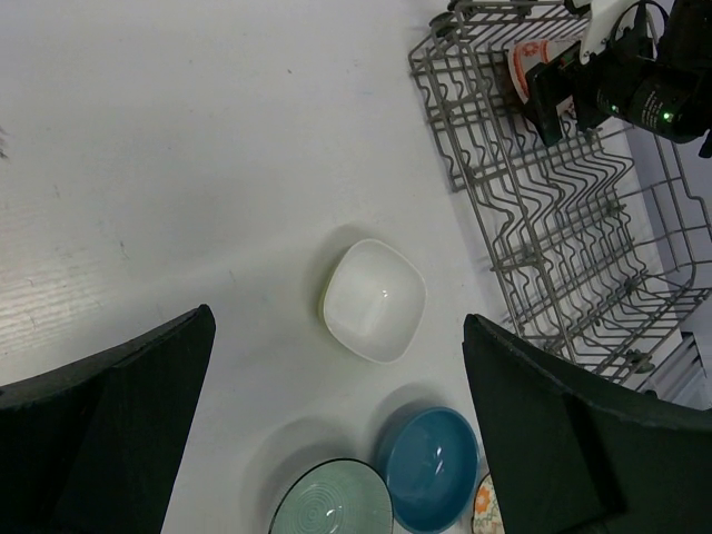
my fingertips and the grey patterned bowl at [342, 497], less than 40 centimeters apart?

yes

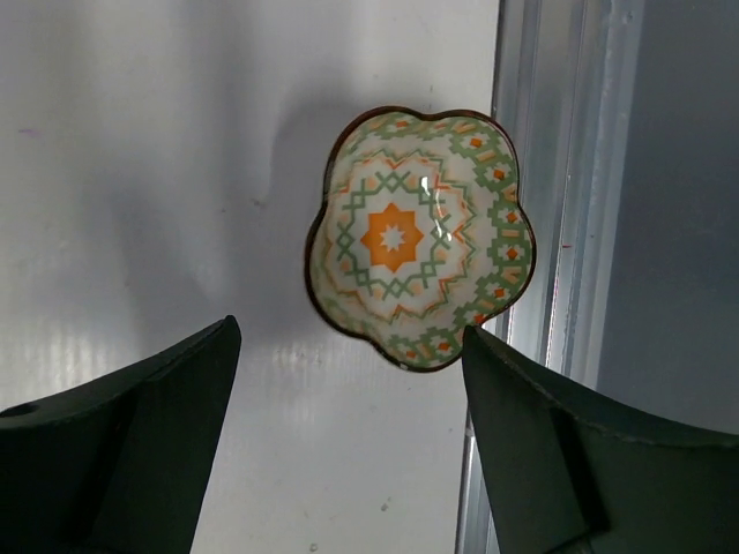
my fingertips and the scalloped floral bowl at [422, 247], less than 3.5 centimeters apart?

no

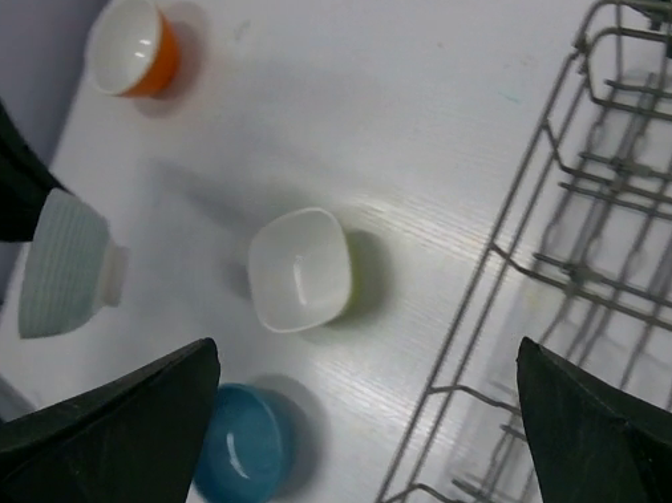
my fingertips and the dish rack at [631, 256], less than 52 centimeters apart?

yes

